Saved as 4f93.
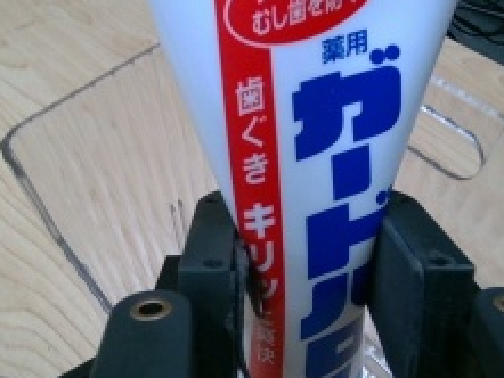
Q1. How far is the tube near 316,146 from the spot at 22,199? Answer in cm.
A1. about 21.3 centimeters

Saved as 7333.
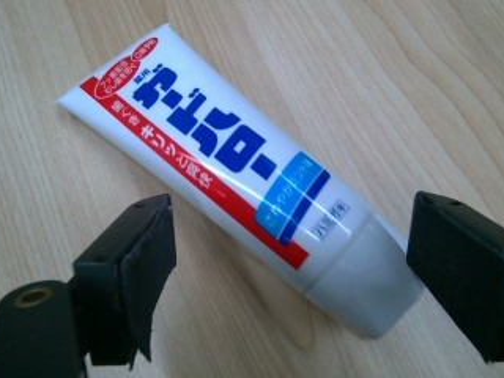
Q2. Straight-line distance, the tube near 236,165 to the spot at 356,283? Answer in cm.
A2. about 5.4 centimeters

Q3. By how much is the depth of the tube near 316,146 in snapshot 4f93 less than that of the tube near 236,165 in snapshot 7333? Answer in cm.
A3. 4.3 centimeters

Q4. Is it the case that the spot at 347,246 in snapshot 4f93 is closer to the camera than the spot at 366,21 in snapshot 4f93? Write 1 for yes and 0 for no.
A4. 0

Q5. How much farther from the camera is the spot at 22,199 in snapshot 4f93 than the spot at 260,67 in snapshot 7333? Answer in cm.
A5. 8.1 centimeters

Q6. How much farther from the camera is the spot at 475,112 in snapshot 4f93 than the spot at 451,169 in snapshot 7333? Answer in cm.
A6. 14.0 centimeters

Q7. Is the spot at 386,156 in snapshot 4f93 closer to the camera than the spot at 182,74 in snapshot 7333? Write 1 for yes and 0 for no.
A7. 1

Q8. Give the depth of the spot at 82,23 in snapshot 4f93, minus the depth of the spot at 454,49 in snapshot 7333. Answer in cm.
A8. 18.0 centimeters

